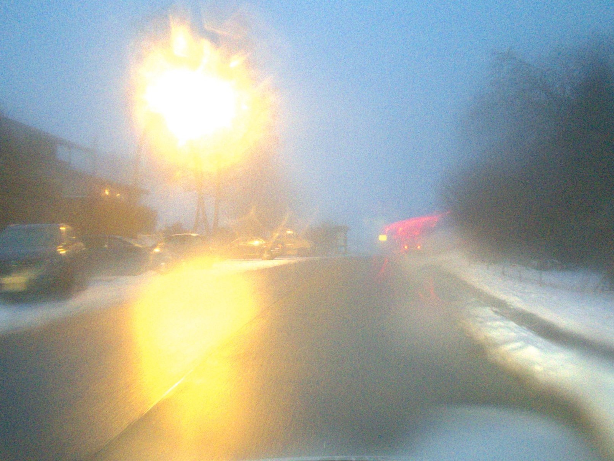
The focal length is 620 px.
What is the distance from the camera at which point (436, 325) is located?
10470mm

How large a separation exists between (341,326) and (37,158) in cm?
2443

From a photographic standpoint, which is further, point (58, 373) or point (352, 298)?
point (352, 298)

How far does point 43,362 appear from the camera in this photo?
24.2 feet

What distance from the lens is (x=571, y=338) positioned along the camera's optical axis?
8320mm

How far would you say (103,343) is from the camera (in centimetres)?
862

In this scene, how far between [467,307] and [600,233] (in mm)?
13084

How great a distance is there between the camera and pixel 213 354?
308 inches

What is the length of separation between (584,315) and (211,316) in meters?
6.31

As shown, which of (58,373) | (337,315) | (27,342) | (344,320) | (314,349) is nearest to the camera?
(58,373)

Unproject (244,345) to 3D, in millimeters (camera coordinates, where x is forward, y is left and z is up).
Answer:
(8437, 846, -1488)

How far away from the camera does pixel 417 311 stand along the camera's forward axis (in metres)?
12.1

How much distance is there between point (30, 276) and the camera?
507 inches

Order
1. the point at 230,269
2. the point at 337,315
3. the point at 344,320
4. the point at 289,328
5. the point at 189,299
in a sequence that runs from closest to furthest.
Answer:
1. the point at 289,328
2. the point at 344,320
3. the point at 337,315
4. the point at 189,299
5. the point at 230,269

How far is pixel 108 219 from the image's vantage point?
27.6 m

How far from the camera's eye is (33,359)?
7.43 meters

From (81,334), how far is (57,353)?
4.83 feet

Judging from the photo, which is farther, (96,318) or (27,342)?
(96,318)

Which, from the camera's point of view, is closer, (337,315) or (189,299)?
(337,315)

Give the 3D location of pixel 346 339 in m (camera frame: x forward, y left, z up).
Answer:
(8.99, -0.58, -1.50)

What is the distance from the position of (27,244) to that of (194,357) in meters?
6.99

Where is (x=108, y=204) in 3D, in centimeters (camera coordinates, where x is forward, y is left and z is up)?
(3081, 969, 120)

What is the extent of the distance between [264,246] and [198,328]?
1140 inches
